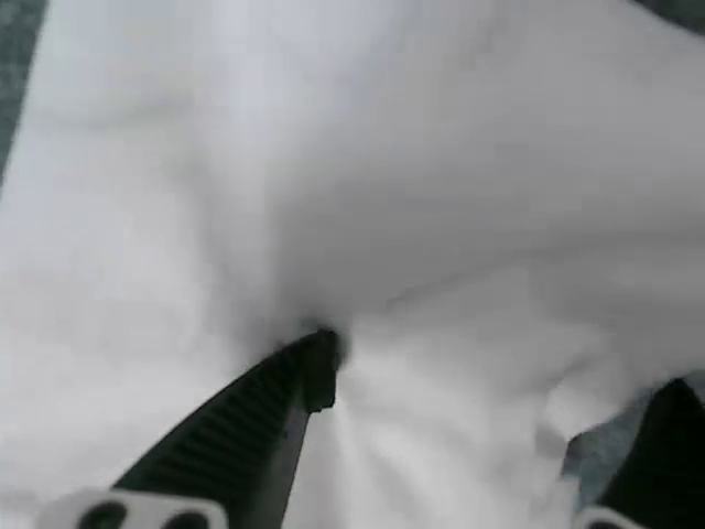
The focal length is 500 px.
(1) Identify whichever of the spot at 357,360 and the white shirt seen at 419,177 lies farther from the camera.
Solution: The spot at 357,360
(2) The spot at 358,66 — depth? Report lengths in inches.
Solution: Approximately 4.1 in
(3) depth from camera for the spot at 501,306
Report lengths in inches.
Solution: Approximately 4.9 in
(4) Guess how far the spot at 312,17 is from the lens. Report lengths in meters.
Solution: Approximately 0.102 m
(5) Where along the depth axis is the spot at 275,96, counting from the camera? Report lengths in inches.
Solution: Approximately 4.3 in
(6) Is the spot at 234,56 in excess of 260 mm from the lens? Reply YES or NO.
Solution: NO
